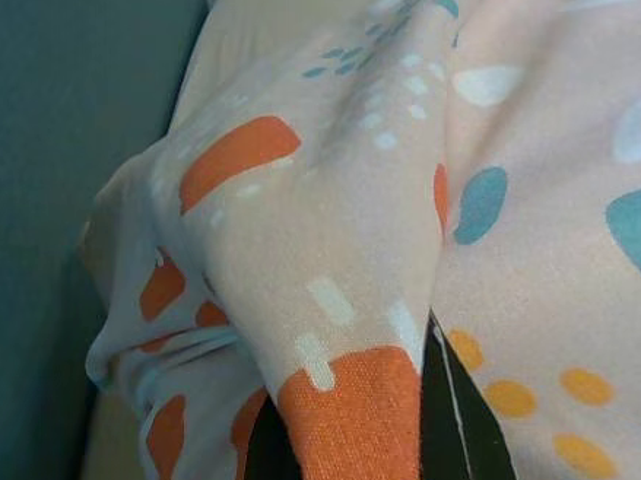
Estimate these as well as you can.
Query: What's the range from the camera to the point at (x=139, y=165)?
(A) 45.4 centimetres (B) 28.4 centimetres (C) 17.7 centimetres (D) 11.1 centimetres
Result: C
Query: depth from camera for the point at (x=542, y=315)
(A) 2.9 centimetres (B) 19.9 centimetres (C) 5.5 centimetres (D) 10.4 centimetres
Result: D
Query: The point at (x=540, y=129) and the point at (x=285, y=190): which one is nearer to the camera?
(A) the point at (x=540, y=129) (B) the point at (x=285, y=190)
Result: B
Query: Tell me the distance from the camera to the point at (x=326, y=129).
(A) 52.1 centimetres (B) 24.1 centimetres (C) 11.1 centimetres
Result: C
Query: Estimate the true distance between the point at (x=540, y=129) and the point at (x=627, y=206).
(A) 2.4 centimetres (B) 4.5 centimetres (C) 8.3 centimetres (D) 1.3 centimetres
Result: A
